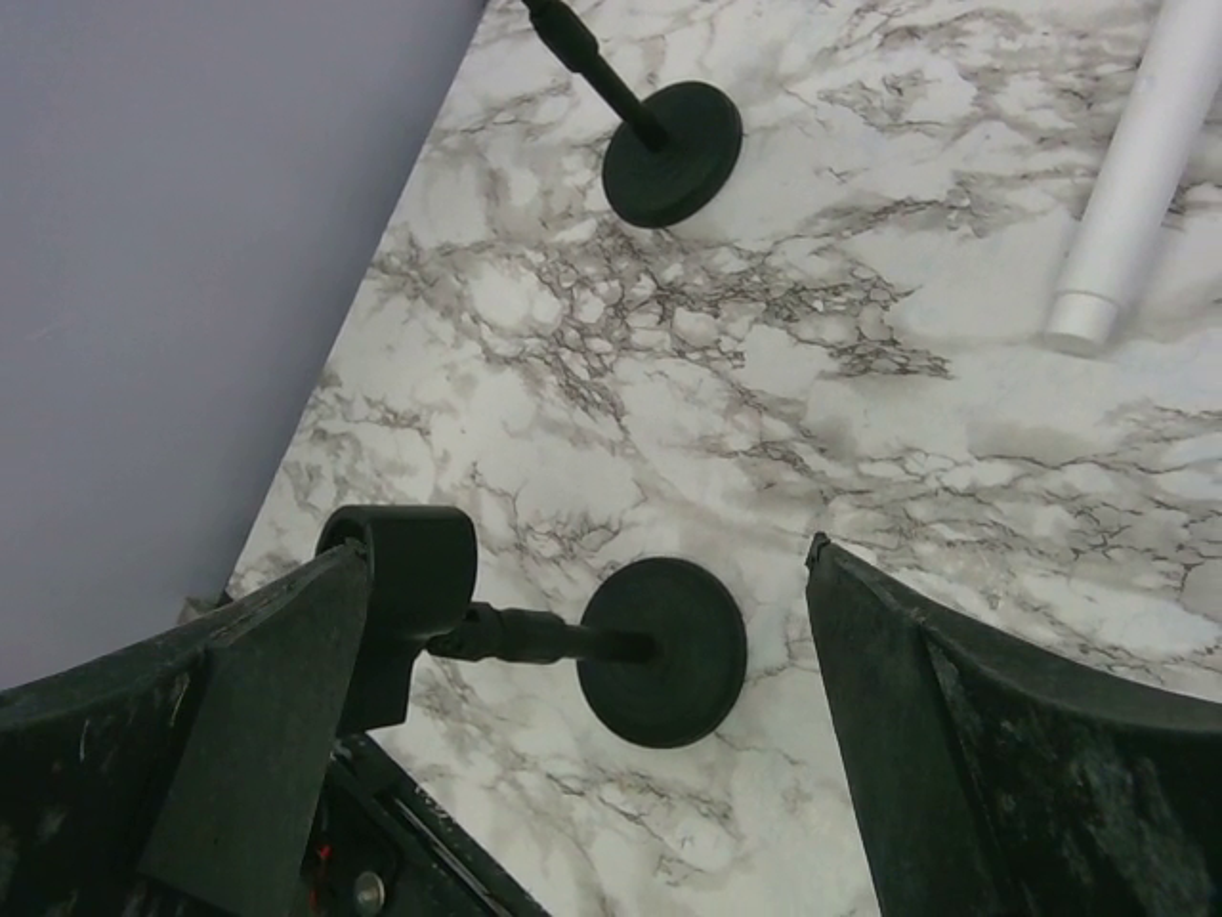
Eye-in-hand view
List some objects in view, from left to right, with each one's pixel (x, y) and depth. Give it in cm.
black round-base stand: [669, 184]; 51.8 cm
black round-base stand: [695, 673]; 41.7 cm
white cylindrical tube: [1106, 268]; 34.2 cm

